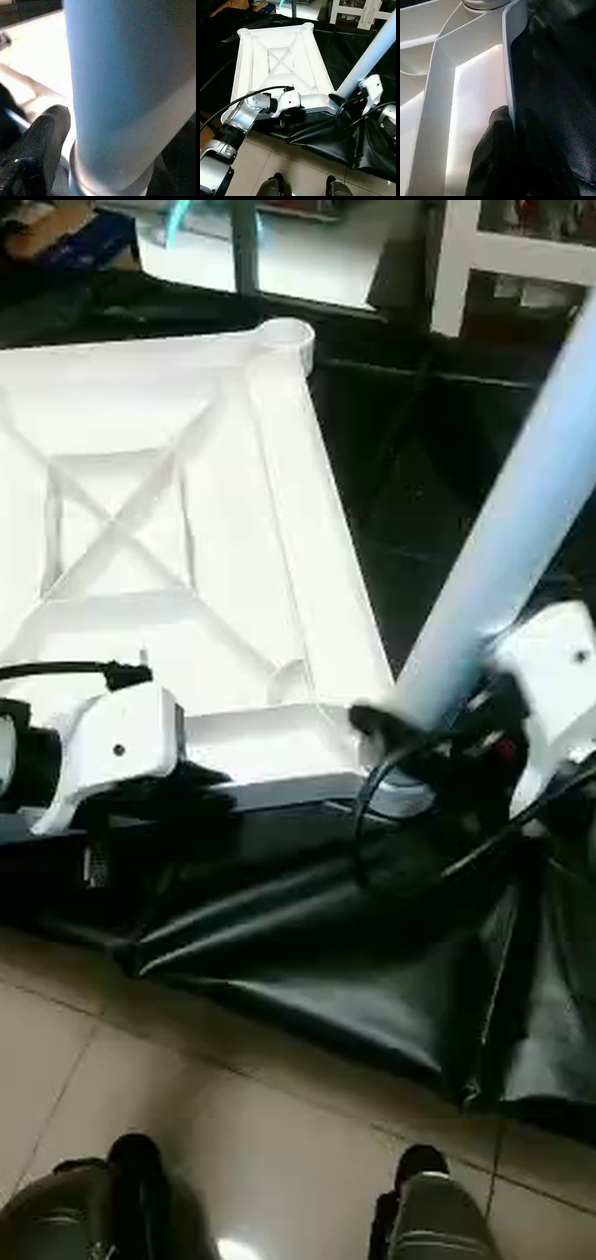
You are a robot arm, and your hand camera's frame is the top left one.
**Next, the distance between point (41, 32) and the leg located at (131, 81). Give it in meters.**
It comes to 0.354 m.

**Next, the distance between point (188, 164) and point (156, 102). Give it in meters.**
It comes to 0.034 m.

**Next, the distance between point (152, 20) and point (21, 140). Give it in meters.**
It comes to 0.064 m.

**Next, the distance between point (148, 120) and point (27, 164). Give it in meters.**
It comes to 0.046 m.

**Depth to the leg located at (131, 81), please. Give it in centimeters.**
That's 4.8 cm.

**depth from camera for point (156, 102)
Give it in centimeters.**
5.1 cm or so.

